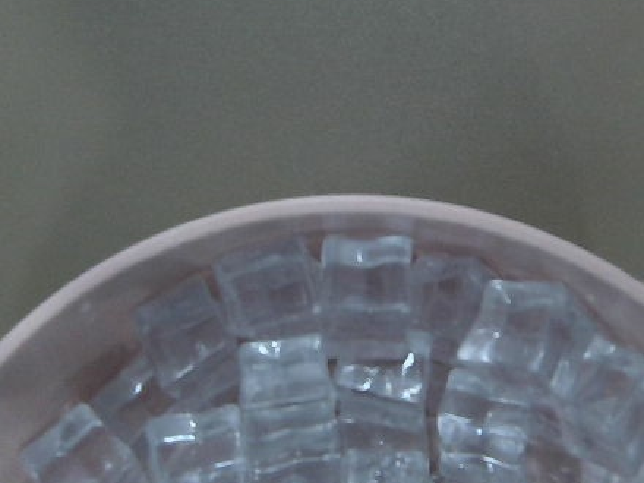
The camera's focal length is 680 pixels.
Report the depth value at point (603,41). Measure in cm. Format: JSON
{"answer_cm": 21.9}
Report the depth value at point (27,169). Measure in cm. Format: JSON
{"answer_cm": 24.2}
Report the depth value at point (43,369). Measure in cm. Format: JSON
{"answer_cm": 15.9}
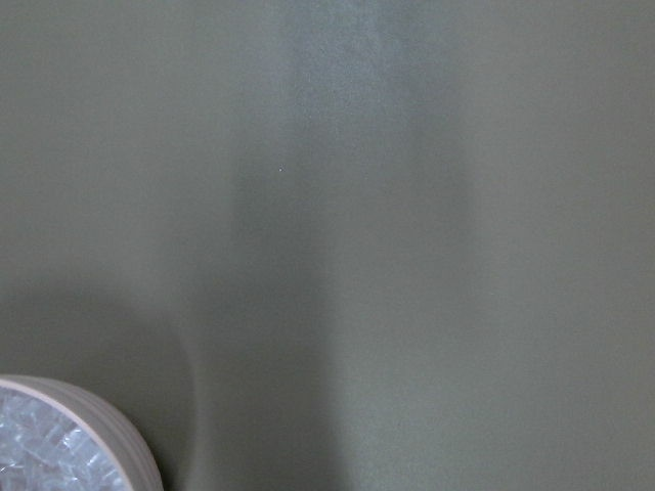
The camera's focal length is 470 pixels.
Report the depth value at point (197,210). Measure in cm. Format: JSON
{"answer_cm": 35.1}
Report the depth value at point (462,26). Measure in cm. Format: JSON
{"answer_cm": 34.4}
Report the depth value at point (232,284). Measure in cm. Format: JSON
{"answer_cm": 34.7}
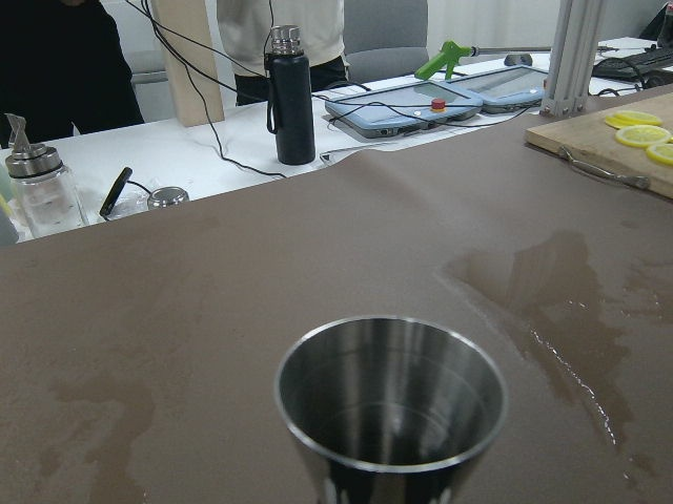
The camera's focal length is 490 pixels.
Report the depth value at point (308,121). Measure in cm. Format: JSON
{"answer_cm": 86.2}
Report the depth value at point (49,198). Measure in cm. Format: JSON
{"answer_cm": 52.2}
Report the depth value at point (206,221). Measure in cm. Format: JSON
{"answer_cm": 50.5}
